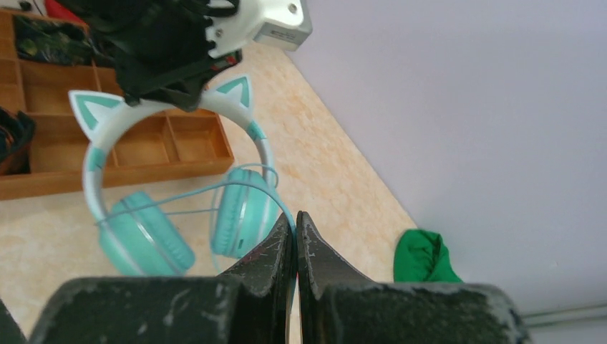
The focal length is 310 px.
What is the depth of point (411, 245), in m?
0.717
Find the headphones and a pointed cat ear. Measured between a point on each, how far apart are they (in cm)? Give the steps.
Headphones: at (144, 245), depth: about 25.3 cm
Pointed cat ear: at (94, 104), depth: about 28.5 cm
Gap across the image: about 13.9 cm
Depth gap = 28.5 - 25.3 = 3.2 cm
Straight-line distance = sqrt(gap across the image^2 + depth gap^2) = sqrt(13.9^2 + 3.2^2) = 14.3 cm
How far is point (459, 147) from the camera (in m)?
0.669
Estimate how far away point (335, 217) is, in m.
0.648
